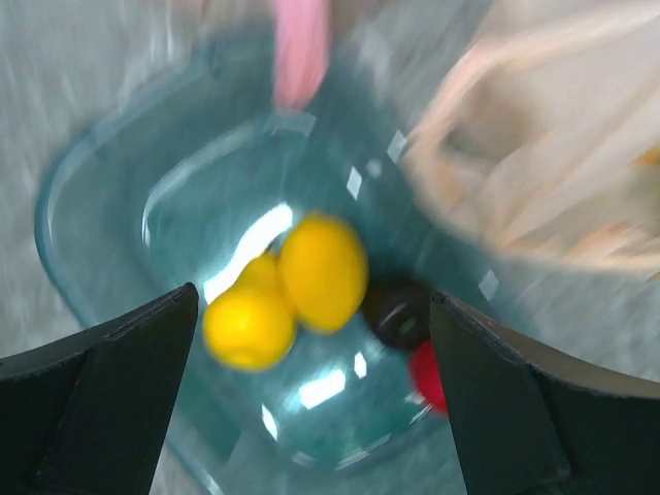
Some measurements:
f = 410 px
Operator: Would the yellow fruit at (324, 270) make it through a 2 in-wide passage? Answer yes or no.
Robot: no
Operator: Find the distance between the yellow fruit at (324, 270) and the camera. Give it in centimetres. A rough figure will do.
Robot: The yellow fruit at (324, 270) sits about 30 cm away.
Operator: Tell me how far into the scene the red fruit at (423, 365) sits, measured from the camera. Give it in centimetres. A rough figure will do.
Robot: The red fruit at (423, 365) sits about 31 cm away.
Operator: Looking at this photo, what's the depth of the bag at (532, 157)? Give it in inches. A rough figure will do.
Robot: The bag at (532, 157) sits about 9 in away.
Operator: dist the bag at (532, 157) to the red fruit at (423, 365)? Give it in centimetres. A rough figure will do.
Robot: Just about 17 cm.
